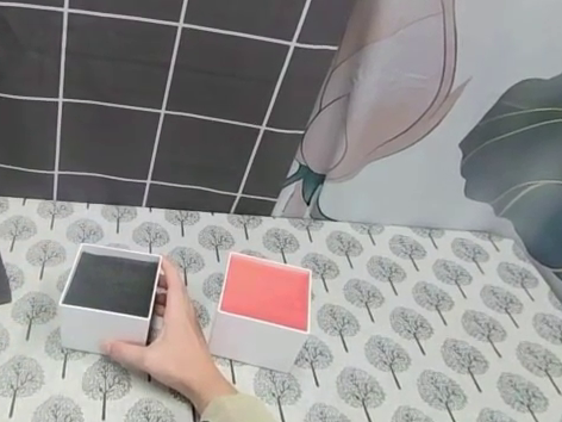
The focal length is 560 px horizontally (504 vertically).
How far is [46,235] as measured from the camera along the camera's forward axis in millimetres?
682

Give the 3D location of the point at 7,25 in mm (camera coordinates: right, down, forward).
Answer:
(-290, -221, 538)

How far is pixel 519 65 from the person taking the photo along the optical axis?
714mm

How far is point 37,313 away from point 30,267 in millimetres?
72

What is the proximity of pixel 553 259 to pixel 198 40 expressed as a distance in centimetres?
58.2

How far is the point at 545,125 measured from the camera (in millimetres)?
793

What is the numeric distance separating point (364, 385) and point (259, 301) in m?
0.157

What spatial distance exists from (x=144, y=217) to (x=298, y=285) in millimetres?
249

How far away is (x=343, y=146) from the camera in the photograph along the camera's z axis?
73.9 cm

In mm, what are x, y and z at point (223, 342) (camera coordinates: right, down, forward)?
(-63, 154, 617)

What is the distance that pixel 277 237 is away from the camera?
786 mm

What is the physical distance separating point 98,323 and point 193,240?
216 millimetres

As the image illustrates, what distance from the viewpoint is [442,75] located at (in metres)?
0.688

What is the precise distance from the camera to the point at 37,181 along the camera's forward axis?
70.4 centimetres

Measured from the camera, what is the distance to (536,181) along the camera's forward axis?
85.4 cm

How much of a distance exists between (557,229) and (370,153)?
0.283 meters

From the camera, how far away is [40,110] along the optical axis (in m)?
0.629

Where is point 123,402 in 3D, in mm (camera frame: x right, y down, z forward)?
(-155, 209, 556)
